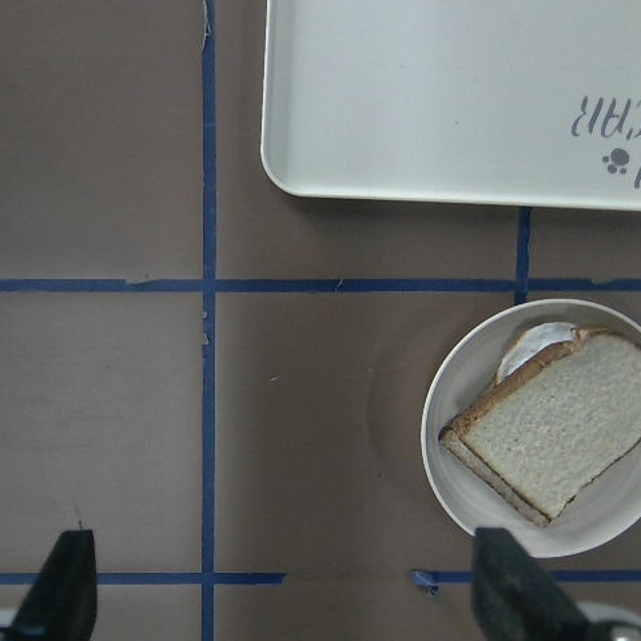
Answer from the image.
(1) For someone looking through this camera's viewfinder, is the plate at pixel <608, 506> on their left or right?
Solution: right
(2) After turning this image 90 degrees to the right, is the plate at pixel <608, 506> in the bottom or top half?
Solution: bottom
